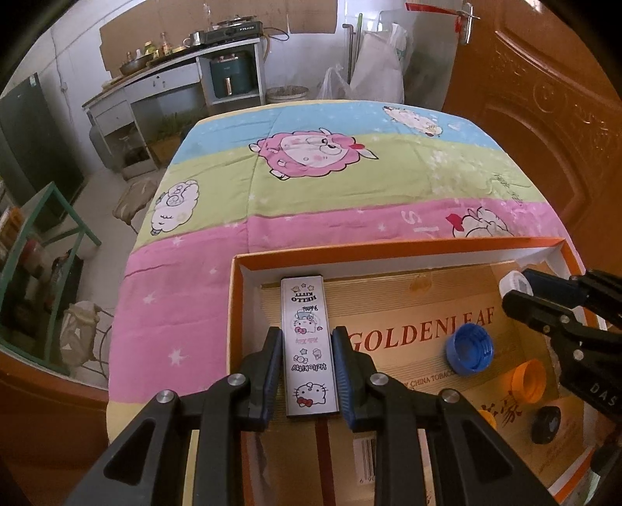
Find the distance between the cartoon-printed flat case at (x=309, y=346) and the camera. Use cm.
11.5
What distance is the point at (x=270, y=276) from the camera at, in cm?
13.8
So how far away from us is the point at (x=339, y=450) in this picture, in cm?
9.5
